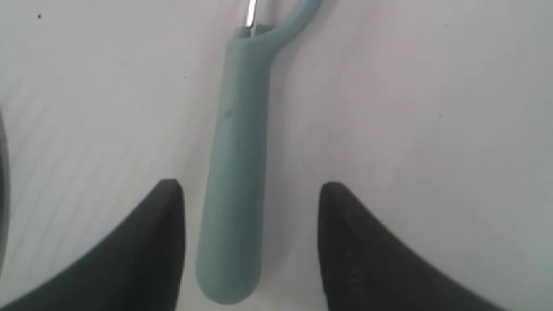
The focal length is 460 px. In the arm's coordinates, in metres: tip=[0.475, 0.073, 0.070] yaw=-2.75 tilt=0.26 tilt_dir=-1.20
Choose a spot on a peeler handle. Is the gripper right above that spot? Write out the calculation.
Peeler handle: at (229, 252)
Going straight down, the gripper lands at: (251, 174)
Error right in the picture ≈ -0.008 m
Error up in the picture ≈ -0.027 m
Picture right, in the arm's axes = (cos(yaw), sin(yaw)) = (cos(-2.75), sin(-2.75)) = (-0.924, -0.382)
Picture up, in the arm's axes = (-sin(yaw), cos(yaw)) = (0.382, -0.924)
Move = error right × picture right + error up × picture up = -0.008 × (-0.924, -0.382) + (-0.027) × (0.382, -0.924) = (-0.003, 0.028) m
Goal = tip + move = (0.475, 0.073) + (-0.003, 0.028) = (0.472, 0.101) m
Length of the move = √((-0.003)² + 0.028²) = 0.028 m
Lined up (within 0.02 m)? 0.028 ≥ 0.02, so no
